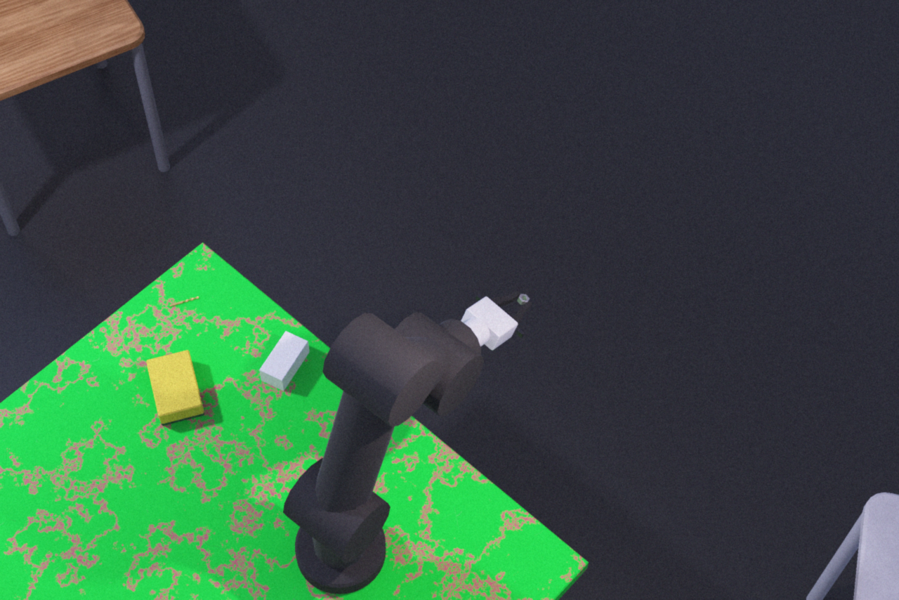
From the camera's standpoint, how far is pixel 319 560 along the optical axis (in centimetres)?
213.2

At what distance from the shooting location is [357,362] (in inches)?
71.68

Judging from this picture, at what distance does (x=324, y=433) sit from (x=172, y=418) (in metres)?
0.25

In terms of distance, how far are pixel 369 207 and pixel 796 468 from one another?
1143 mm

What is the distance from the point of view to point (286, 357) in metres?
2.32

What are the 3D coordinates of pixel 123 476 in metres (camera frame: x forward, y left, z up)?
(2.238, 0.522, -0.283)

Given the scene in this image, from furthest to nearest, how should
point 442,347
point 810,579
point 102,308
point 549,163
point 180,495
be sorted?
point 549,163 > point 102,308 > point 810,579 > point 180,495 > point 442,347

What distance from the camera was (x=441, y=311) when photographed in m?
3.16

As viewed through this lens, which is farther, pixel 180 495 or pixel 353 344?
pixel 180 495

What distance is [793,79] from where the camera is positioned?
3568 mm

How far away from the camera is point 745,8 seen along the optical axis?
145.71 inches

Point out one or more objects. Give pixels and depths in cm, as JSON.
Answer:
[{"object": "sponge", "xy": [175, 388], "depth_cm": 228.8}]

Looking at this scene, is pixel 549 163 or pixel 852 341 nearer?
pixel 852 341

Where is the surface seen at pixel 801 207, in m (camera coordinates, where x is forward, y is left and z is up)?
(3.345, -0.842, 0.221)

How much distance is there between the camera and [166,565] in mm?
2158

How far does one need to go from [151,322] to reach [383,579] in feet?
2.03

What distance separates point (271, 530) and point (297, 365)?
29.2 centimetres

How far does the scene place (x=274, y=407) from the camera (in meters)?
2.31
